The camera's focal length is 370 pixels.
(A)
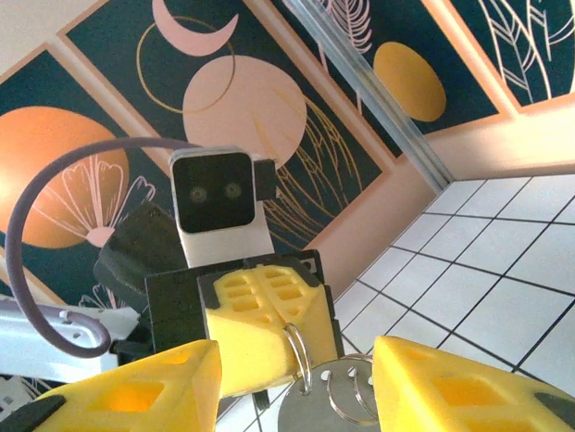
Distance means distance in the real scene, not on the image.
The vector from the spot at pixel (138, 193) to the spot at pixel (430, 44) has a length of 0.588 meters.
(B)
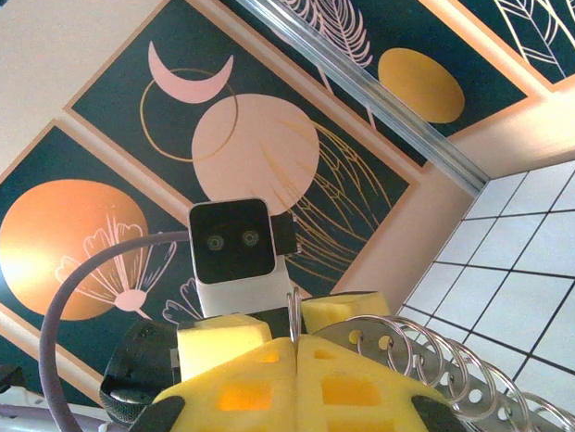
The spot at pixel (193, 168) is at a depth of 0.712 meters.
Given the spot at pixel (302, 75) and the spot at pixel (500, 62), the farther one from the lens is the spot at pixel (302, 75).
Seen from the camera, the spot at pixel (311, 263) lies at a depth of 0.727 meters.
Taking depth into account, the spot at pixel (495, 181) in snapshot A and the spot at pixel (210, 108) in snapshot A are 0.561 meters apart.
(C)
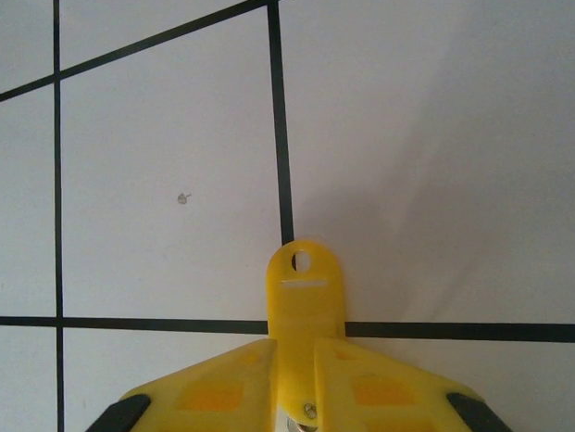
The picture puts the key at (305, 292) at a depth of 0.100 meters.
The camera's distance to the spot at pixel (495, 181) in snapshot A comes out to 0.662 meters.
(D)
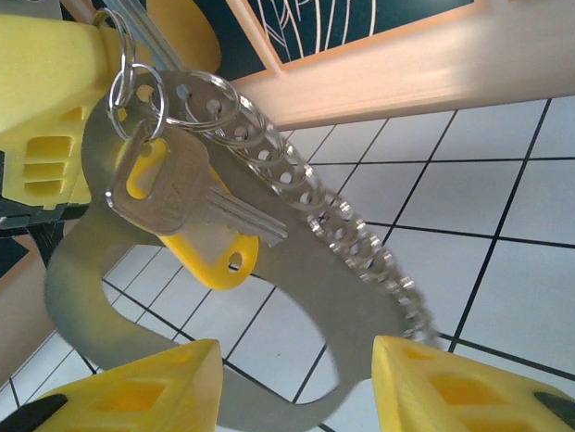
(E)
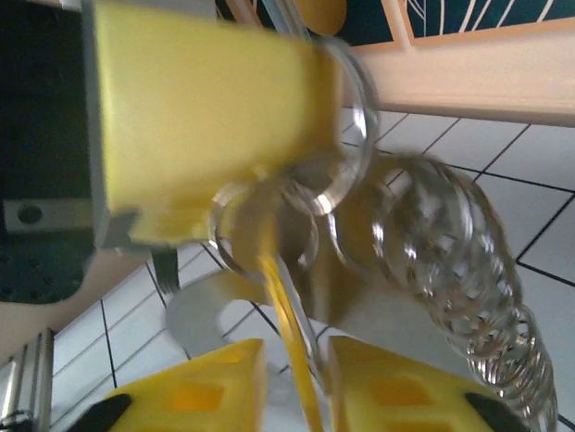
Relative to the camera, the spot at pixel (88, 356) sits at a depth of 0.543 meters.
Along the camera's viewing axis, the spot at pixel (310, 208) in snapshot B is 0.735 meters out.
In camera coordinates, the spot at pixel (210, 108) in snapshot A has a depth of 0.738 meters.
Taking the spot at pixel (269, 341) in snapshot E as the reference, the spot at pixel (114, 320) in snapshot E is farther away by 0.185 meters.
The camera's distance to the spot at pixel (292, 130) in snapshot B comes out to 0.742 meters.
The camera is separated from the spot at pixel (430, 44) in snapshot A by 0.599 meters.
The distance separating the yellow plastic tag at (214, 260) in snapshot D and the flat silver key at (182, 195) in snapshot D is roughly 0.020 meters.
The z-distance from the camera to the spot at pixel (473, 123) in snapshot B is 0.649 meters.
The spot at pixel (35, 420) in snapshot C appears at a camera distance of 0.144 meters.
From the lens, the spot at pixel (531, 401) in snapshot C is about 0.080 meters away.
